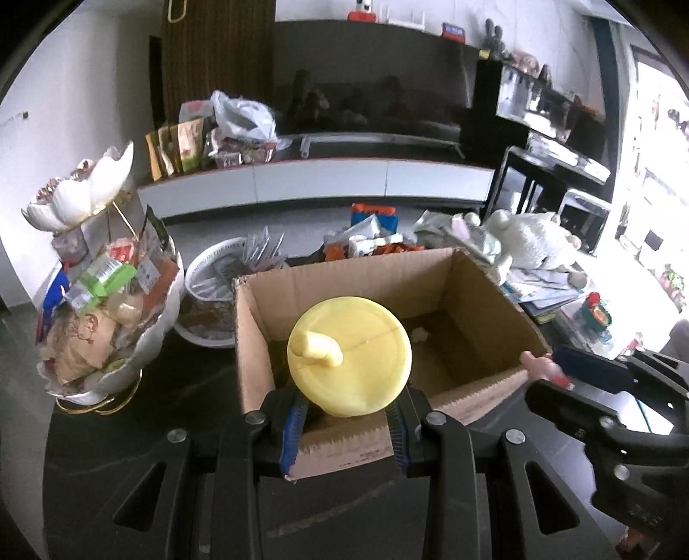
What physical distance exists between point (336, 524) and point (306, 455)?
152 mm

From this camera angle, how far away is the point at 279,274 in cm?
22.0

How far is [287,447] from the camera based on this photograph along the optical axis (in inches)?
2.82

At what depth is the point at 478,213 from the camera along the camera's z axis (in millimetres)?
1422

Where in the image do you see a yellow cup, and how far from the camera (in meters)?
(350, 355), 0.086 meters

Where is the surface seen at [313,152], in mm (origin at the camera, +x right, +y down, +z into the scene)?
(-161, -731, 1173)

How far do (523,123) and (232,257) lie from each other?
4.888 feet

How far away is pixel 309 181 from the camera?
1.173m

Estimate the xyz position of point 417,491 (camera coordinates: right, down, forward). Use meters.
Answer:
(0.075, 0.201, 0.218)

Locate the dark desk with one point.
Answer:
(128, 430)

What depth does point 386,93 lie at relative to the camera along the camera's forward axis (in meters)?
1.133

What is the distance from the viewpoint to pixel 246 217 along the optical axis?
54.86 inches

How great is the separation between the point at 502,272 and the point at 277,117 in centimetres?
135.0

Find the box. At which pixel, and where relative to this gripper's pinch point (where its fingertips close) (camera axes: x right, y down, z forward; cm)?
(473, 275), offset (13.2, -5.9, 11.9)

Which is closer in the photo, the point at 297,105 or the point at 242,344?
the point at 242,344

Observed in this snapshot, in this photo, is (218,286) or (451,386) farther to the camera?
(218,286)

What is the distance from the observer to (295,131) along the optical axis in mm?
1222

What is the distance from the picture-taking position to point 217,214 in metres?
1.196

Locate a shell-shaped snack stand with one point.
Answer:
(107, 310)

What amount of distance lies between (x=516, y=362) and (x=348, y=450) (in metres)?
0.175

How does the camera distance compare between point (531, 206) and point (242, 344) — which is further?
point (531, 206)
